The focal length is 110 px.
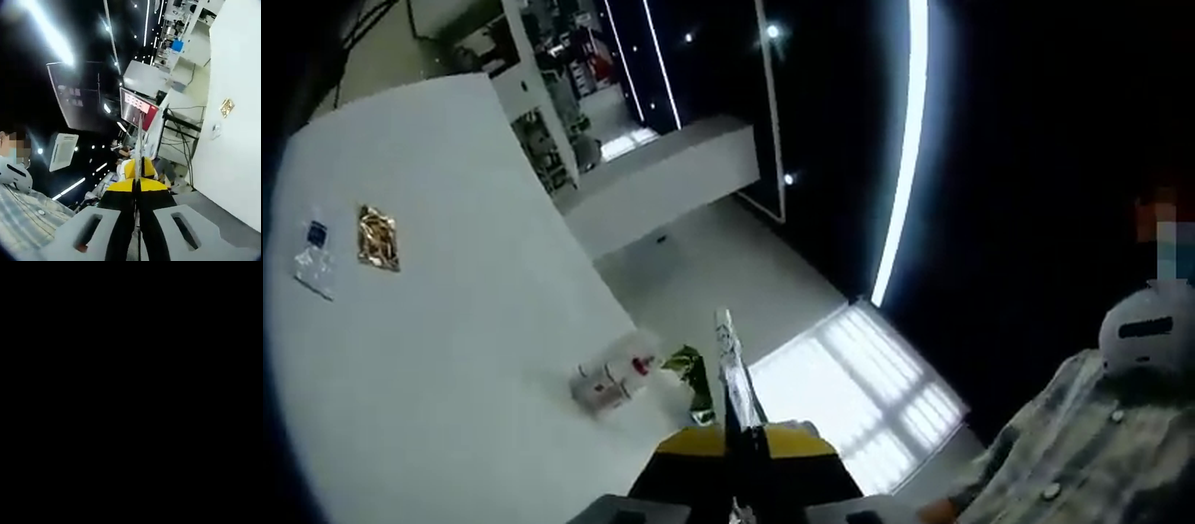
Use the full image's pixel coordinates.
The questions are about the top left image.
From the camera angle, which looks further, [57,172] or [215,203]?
[57,172]

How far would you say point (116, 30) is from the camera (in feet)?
8.38

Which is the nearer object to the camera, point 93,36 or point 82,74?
point 82,74

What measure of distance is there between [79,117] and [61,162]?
2254 millimetres

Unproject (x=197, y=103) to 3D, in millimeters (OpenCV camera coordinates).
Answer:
(1258, -510, 1883)

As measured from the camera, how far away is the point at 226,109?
0.923 ft

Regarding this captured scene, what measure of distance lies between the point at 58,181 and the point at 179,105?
3.68 metres

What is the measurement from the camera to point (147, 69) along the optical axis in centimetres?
435.3

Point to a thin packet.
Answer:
(139, 147)

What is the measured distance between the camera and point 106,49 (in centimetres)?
280.1

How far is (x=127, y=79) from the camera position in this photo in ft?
15.27

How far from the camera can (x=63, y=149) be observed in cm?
236.7

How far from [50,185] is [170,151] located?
3133 millimetres

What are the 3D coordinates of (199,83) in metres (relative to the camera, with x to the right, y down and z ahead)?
(1.766, -1.219, 2.415)

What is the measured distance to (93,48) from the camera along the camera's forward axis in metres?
2.33

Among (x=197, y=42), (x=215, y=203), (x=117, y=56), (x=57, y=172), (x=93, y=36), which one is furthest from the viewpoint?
(x=117, y=56)

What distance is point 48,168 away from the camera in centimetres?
213.7

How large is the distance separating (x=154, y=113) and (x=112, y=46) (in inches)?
139.58
